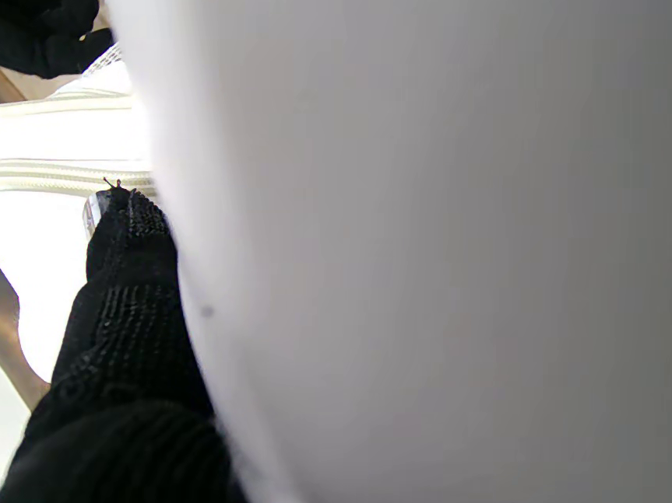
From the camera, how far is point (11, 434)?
0.362m

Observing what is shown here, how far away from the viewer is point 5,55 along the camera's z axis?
0.208 m

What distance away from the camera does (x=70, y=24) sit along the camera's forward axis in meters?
0.221

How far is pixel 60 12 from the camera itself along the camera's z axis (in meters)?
0.219
